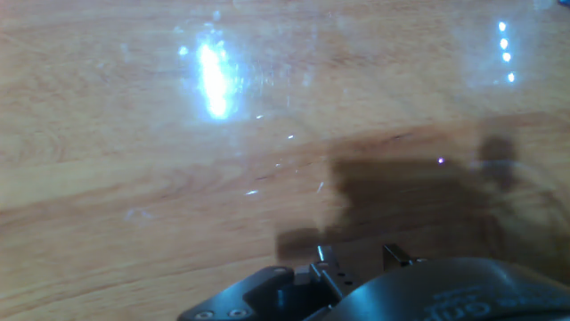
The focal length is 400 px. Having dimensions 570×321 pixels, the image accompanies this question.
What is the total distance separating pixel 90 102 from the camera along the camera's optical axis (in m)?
0.30

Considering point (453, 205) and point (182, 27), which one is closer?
point (182, 27)

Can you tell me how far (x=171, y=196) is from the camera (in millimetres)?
309

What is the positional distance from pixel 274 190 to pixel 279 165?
0.02 metres

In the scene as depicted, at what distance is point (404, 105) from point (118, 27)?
0.727 ft

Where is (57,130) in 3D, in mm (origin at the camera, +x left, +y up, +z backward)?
(173, 23, -301)

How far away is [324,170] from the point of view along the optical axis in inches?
12.31

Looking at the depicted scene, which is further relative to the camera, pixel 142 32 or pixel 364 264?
pixel 364 264

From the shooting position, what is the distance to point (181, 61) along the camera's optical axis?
300mm

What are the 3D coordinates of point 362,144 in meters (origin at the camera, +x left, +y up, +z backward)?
(-0.055, 0.014, -0.312)

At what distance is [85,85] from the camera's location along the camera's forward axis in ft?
0.98

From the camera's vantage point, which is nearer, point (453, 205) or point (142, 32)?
point (142, 32)

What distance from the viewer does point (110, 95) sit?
30.0 centimetres

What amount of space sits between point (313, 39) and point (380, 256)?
176 mm

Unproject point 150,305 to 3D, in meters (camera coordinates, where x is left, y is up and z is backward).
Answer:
(0.109, -0.112, -0.317)

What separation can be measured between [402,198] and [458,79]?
3.96 inches

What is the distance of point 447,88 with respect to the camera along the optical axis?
31.0 centimetres

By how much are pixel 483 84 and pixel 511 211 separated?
0.340 feet

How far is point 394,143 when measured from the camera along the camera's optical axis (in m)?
0.31

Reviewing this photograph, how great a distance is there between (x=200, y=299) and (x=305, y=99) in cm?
17.6

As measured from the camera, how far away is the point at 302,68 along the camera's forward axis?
0.30m
